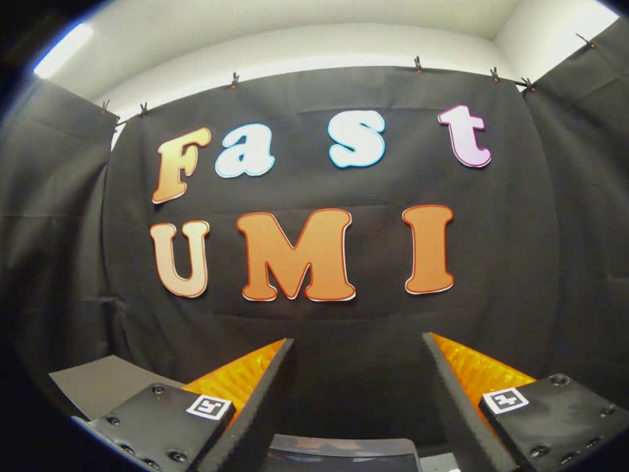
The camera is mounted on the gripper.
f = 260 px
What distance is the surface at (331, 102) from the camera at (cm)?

83.6cm

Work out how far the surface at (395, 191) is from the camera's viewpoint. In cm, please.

75.6cm

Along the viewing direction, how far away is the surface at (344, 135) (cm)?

80.7cm

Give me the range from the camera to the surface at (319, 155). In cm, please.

81.6cm

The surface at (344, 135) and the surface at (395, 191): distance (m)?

0.284m

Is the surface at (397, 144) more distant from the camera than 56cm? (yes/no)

yes

